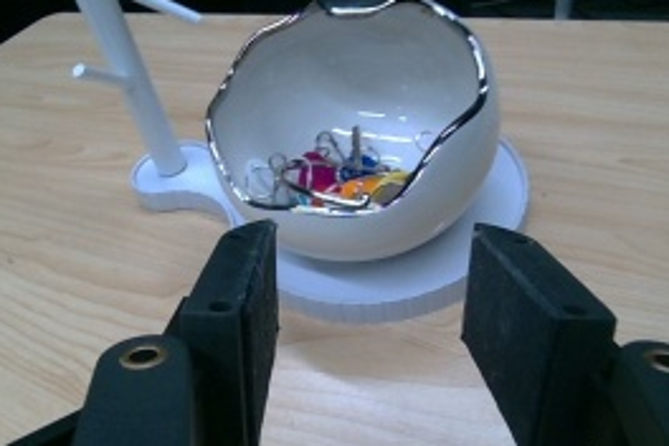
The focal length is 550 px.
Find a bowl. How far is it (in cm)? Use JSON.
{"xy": [353, 122], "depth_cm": 31.8}
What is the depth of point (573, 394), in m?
0.08
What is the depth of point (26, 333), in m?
0.31
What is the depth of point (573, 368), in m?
0.07
